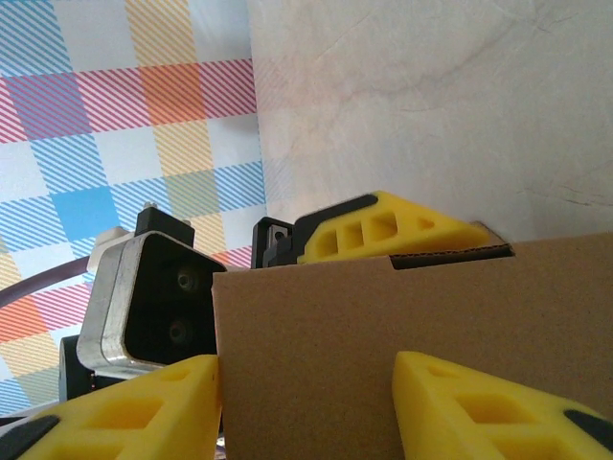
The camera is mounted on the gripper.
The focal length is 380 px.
**Question:** What's the left-right and up-down distance between where the gripper is pointing and the cardboard at pixel (311,335) (millimeters)?
**Answer:** 1 mm right, then 5 mm up

**Question:** What forward distance along the gripper's pointing direction separates the fingertips from the cardboard at pixel (311,335) (millimeters)?
**Answer:** 8 mm

